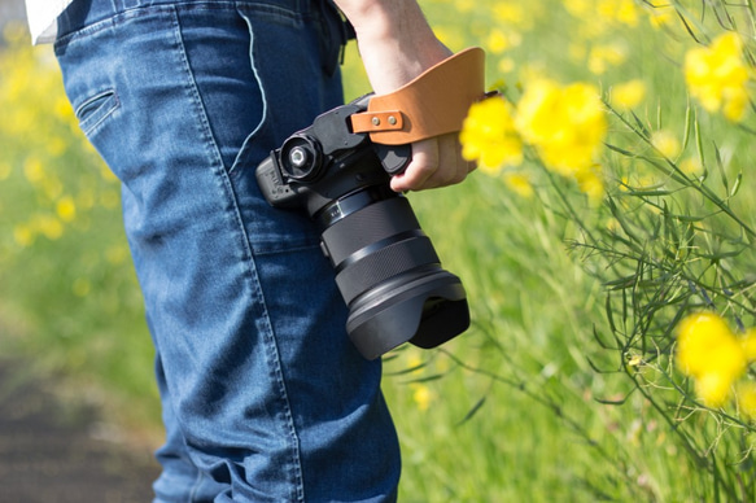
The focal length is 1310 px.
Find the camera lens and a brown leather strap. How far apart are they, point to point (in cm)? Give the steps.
Camera lens: pixel (392, 278), depth: about 102.0 cm
Brown leather strap: pixel (425, 101), depth: about 97.5 cm
Offset across the image: about 13.5 cm
Depth offset = 102.0 - 97.5 = 4.5 cm
Total distance = sqrt(offset across the image^2 + depth offset^2) = sqrt(13.5^2 + 4.5^2) = 14.2 cm
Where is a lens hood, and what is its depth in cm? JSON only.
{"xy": [409, 313], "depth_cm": 100.1}
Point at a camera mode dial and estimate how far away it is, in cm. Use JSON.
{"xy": [301, 158], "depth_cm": 101.7}
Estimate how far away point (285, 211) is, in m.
1.056
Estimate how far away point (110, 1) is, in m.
1.033
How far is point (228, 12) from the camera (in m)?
1.042
